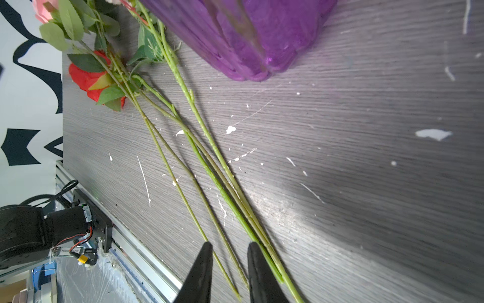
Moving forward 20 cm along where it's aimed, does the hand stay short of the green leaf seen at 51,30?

Yes

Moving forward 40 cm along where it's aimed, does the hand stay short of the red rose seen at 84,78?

No

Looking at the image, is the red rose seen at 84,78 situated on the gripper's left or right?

Left, as far as I can tell.

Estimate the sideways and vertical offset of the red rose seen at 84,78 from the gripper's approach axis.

The in-plane displacement from the gripper axis to the red rose seen at 84,78 amounts to 21.4 cm to the left and 6.7 cm up.

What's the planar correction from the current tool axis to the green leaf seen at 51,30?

Move 26.8 cm to the left and 12.7 cm up to align with the green leaf seen at 51,30.

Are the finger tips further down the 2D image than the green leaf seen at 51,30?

Yes.

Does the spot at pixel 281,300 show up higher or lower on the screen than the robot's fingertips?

In the image, the spot at pixel 281,300 appears lower than the robot's fingertips.

